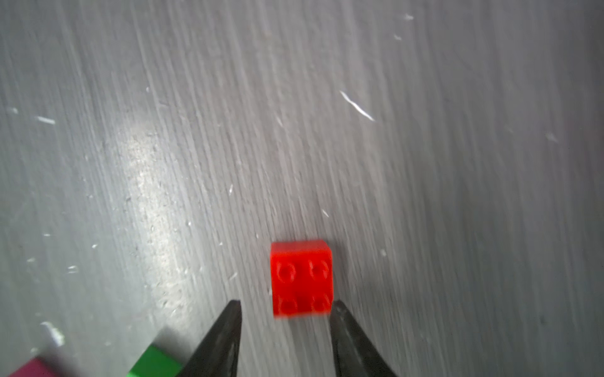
fingers to the green brick at (153,364) how far
(Unit: metres) Reply in plain English.
Distance from the fingertips to the green brick at (153,364): 0.088 m.

